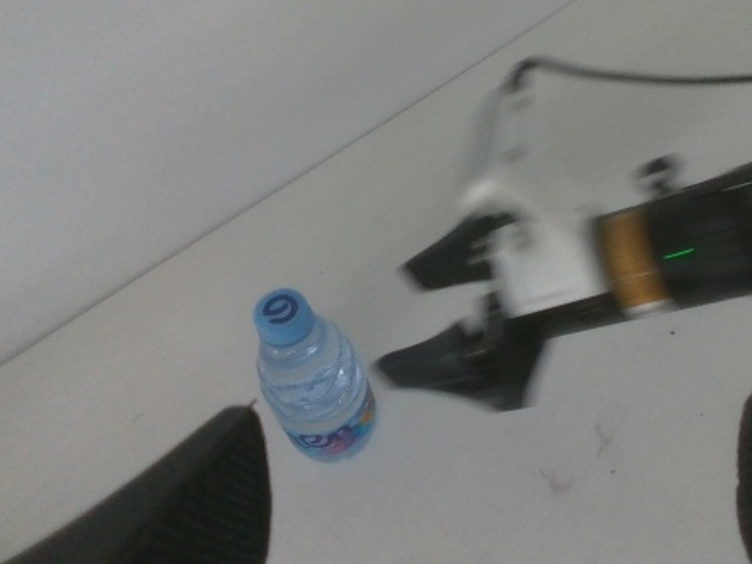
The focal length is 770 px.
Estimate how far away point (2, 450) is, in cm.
58.8
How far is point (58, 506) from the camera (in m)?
0.56
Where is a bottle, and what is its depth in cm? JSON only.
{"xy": [316, 387], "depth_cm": 47.5}
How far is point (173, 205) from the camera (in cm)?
64.6
